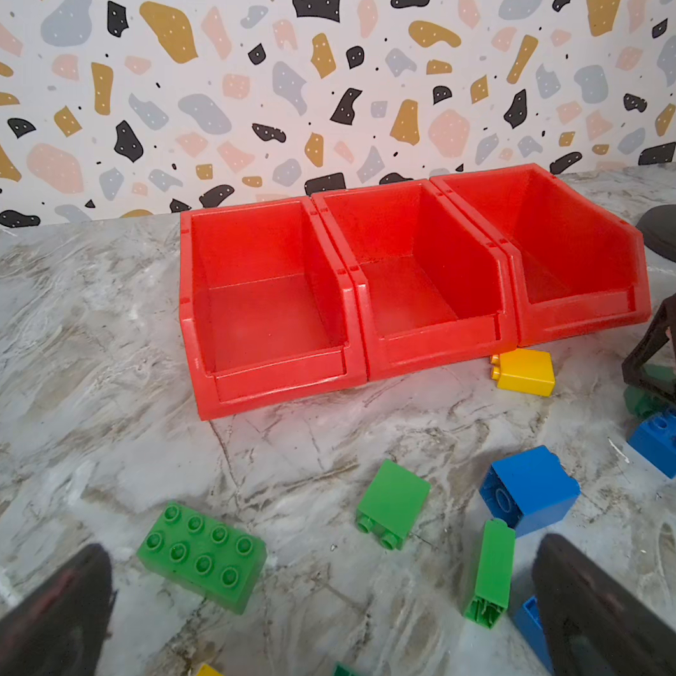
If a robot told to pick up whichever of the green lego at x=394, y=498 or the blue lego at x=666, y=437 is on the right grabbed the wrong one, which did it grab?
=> The green lego.
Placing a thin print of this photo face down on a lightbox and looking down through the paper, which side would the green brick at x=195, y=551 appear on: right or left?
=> Right.
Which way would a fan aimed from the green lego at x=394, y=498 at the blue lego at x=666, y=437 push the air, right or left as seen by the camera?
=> Right.
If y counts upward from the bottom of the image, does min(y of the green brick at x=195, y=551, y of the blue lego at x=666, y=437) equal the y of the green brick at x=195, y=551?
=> Yes.
